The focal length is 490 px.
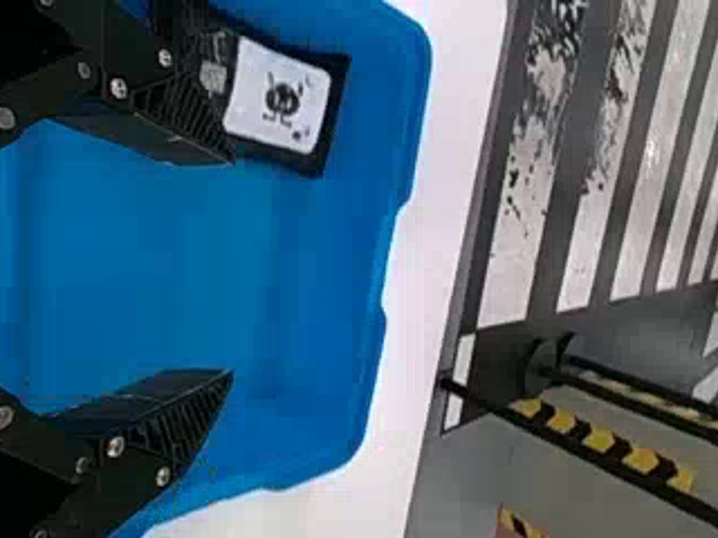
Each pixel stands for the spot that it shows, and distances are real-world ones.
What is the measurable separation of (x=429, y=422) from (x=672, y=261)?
293.2 cm

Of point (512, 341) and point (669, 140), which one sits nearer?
point (512, 341)

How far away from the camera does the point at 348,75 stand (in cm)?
35.1

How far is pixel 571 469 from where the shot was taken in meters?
2.277

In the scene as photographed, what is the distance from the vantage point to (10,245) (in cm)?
25.8

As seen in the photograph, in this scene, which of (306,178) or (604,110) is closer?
(306,178)

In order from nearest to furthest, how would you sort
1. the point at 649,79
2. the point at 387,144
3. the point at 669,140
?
1. the point at 387,144
2. the point at 649,79
3. the point at 669,140

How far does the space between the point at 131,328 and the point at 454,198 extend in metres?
0.326

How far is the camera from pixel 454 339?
1.916 meters

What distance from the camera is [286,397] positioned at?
15.57 inches

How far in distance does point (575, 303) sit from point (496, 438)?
0.878 metres

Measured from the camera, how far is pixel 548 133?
6.617 feet

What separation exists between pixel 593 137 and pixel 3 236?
251.4 cm

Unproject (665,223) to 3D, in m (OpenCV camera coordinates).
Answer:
(2.238, -0.338, 3.362)

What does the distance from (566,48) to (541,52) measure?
0.200 meters

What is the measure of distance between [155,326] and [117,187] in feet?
0.298

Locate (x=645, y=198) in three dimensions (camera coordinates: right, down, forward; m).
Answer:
(1.842, -0.457, 2.973)

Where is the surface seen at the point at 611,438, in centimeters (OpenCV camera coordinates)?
(118.4, 79.7, 218.0)

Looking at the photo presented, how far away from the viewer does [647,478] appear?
1.346 m

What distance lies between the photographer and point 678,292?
159.60 inches

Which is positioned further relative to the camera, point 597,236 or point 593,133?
point 597,236

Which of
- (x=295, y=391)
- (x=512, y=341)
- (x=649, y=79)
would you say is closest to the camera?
(x=295, y=391)

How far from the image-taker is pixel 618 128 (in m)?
2.462
